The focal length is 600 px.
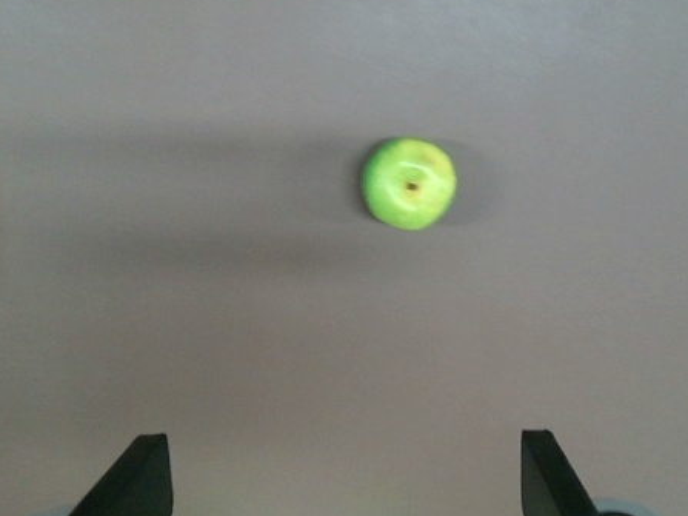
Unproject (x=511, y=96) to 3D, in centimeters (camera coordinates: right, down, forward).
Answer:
(15.5, -15.0, 53.4)

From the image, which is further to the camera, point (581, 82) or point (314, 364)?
point (314, 364)

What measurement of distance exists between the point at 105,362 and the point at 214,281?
5.99 inches

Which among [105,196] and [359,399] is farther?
[359,399]

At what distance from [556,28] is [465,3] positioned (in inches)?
3.36

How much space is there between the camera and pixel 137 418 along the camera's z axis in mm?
665

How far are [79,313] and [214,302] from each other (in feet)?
0.46

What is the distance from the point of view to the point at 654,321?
597 mm

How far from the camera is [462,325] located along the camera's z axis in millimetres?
610

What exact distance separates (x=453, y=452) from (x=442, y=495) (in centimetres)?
5.8

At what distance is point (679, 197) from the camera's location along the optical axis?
555 millimetres

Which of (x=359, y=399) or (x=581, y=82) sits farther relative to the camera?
(x=359, y=399)

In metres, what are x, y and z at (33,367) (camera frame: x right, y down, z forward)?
(-0.325, 0.114, 0.652)

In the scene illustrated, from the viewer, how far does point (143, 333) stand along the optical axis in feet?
2.07

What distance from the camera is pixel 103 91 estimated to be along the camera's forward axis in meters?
0.55

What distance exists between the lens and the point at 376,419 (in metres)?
0.65

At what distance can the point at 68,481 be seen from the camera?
696 mm
